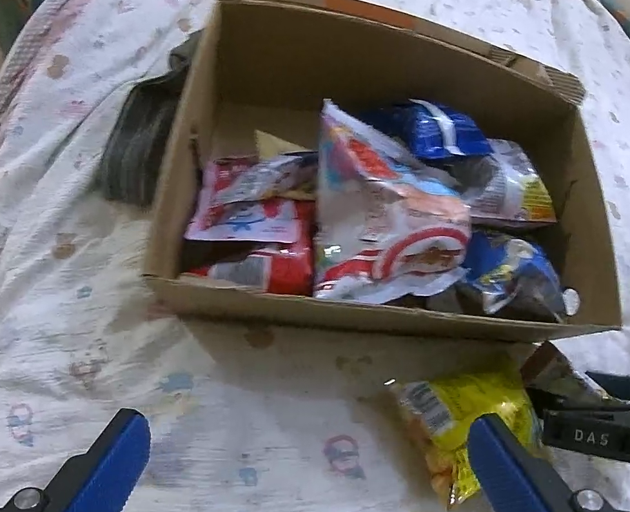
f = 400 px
[request] Which is nearer to us in this shot, pixel (93, 103) or pixel (133, 236)?
[reply] Pixel (133, 236)
[request] From where this photo was taken, how far away is pixel (306, 413)?
[reply] 21.9 cm
[request] Looking at this photo, what's the depth of pixel (584, 203)?
[reply] 25.0 cm
[request] how far away is pixel (584, 203) from pixel (307, 478)
[reply] 27.3 cm
[request] Please tell me the depth of pixel (177, 127) as seen from the camera.
[reply] 17.5 cm
[request] Which one is less deep in the scene, pixel (307, 478) or pixel (233, 338)?
[reply] Pixel (307, 478)
[request] What distance is there between pixel (233, 338) and pixel (133, 236)?
[reply] 10.8 cm
[request] Next, the distance between pixel (93, 103) and pixel (306, 413).
[reply] 32.9 cm
